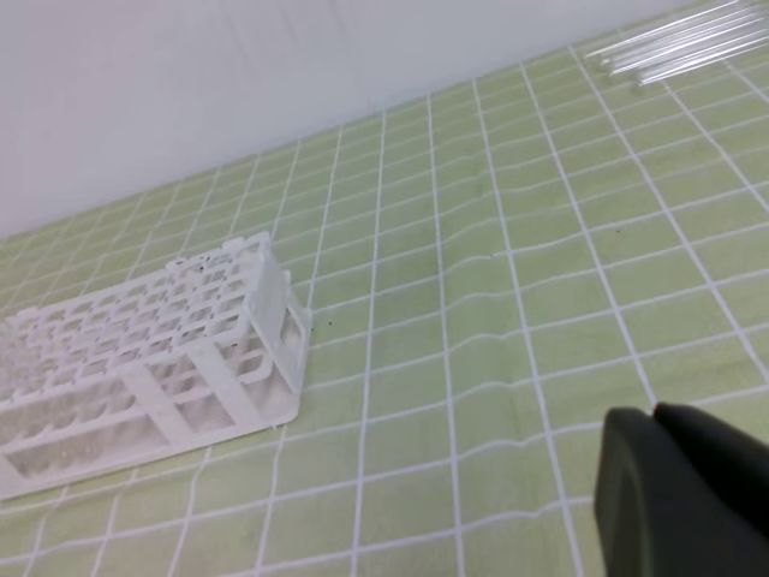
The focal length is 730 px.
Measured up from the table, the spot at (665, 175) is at zero centimetres.
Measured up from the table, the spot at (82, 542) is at zero centimetres.
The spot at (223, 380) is four centimetres above the table.
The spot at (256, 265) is six centimetres above the table.
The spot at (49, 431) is three centimetres above the table.
